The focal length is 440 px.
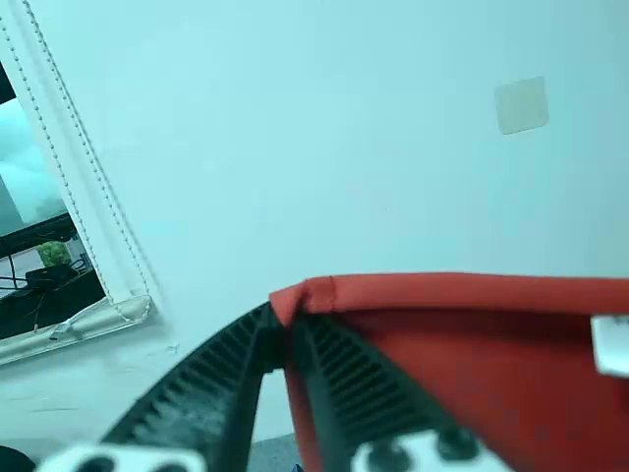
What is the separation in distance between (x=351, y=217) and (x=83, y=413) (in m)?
0.53

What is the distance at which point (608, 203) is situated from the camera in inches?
22.04

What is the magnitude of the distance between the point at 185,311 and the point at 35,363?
26.5 cm

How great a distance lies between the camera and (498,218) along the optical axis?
57.5cm

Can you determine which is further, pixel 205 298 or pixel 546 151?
pixel 205 298

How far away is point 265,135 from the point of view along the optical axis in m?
0.57

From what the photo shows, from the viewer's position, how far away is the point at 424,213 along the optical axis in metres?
0.58

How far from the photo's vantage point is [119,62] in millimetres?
555

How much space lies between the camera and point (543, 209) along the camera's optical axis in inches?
22.36

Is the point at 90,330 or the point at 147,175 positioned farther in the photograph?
the point at 90,330

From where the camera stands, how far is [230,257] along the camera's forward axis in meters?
0.61

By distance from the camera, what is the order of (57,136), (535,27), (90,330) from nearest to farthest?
(535,27) → (57,136) → (90,330)

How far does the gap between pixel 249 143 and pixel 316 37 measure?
0.15 m

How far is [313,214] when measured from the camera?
1.930 feet

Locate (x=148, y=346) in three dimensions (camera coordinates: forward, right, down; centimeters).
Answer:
(66.2, -24.4, 16.2)

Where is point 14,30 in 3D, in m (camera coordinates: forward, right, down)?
(0.550, -0.373, -0.258)

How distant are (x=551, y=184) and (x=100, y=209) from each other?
591 millimetres
